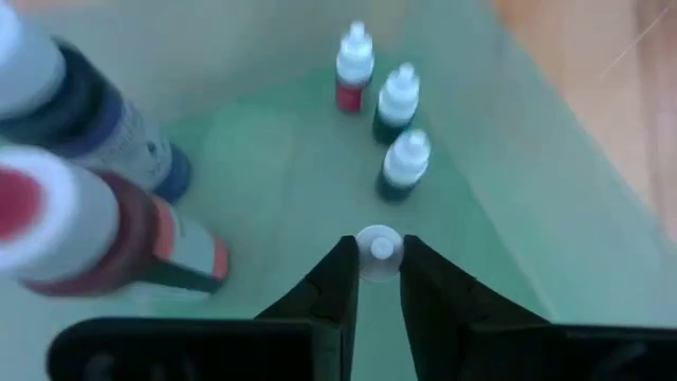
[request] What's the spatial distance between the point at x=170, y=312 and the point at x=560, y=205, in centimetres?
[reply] 19.9 centimetres
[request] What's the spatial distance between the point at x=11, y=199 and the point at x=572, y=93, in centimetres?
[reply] 24.9 centimetres
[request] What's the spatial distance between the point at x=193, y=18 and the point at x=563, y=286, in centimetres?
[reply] 25.7 centimetres
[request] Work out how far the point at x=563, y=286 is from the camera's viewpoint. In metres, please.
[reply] 0.164 metres
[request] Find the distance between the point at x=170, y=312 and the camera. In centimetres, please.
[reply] 15.6 centimetres
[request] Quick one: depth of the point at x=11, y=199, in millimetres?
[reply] 66 millimetres
